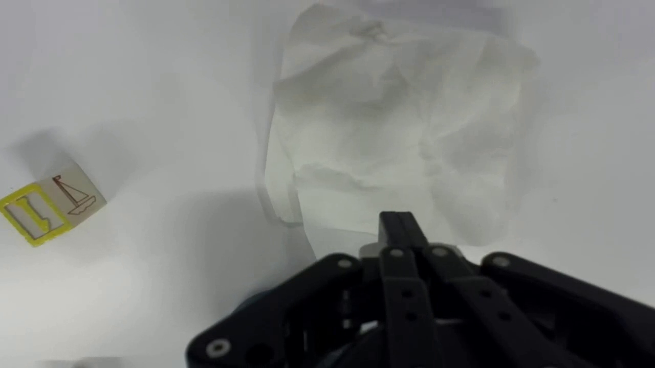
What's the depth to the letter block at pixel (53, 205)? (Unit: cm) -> 20 cm.
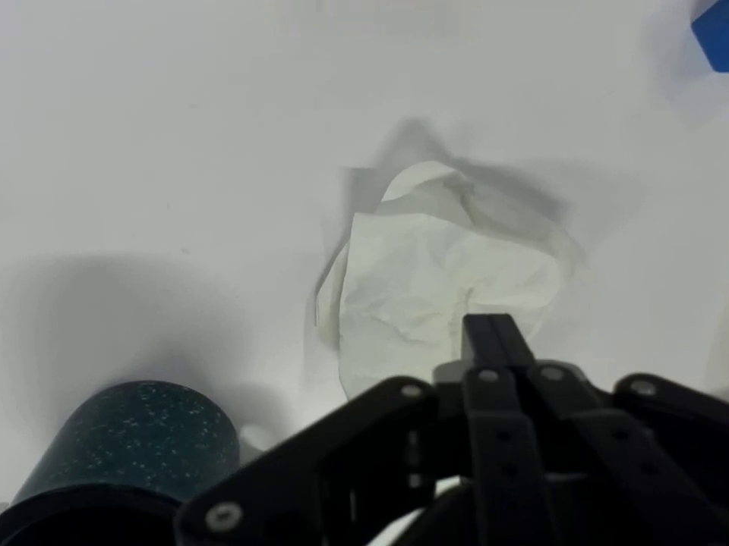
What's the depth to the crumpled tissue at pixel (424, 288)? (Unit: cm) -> 30 cm.
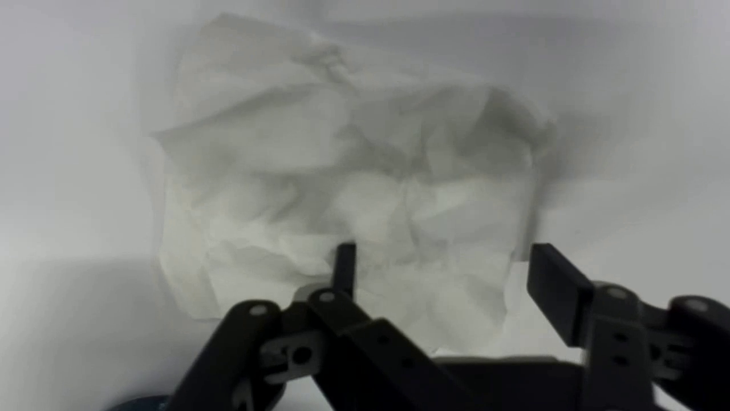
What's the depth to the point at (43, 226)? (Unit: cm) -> 15 cm.
